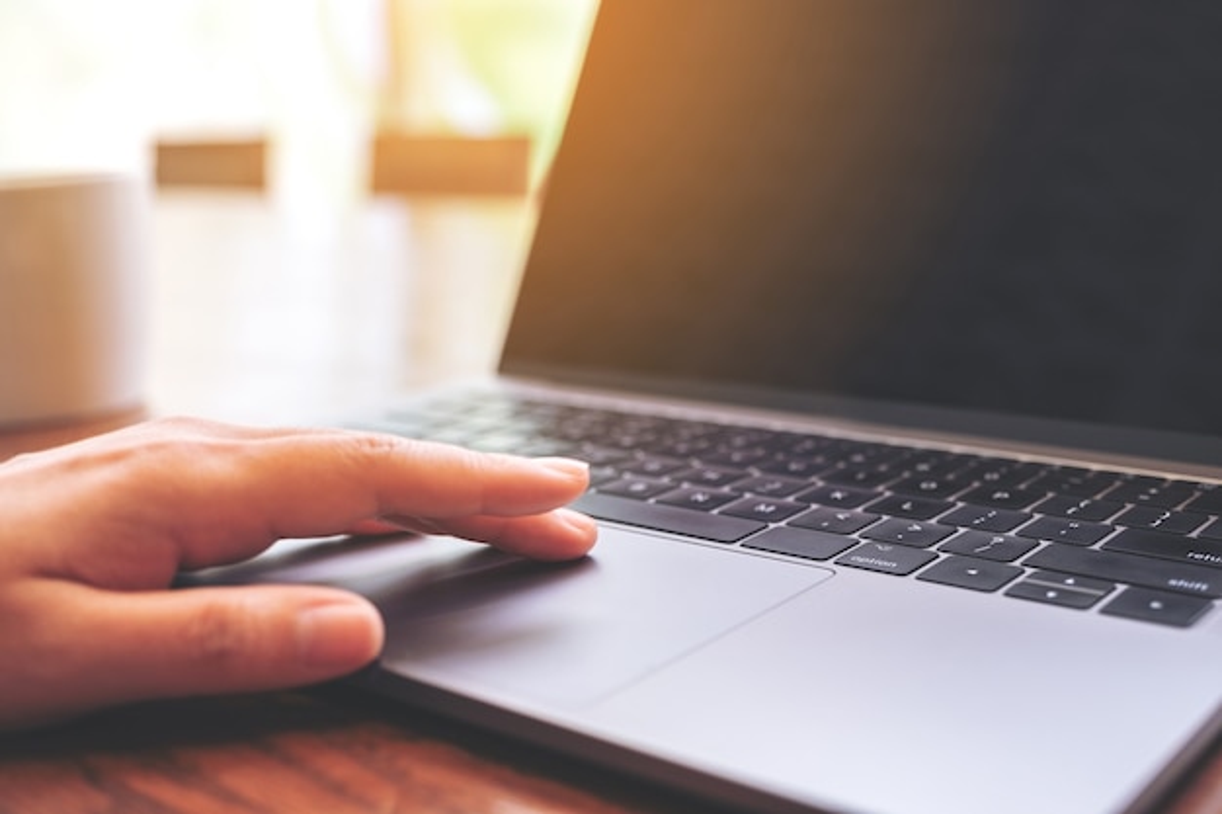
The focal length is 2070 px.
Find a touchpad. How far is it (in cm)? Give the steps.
Position in the image: (545, 606)
Edges: (229, 576), (826, 576)
Span in pixels = 826 - 229 = 597 px
True span ≈ 9.8 cm
Depth = focal length × true span / span in pixels = 2070 × 9.8 / 597 = 34.0 cm
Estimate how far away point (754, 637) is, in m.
0.324
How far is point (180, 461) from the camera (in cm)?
33.6
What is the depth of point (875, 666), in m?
0.313
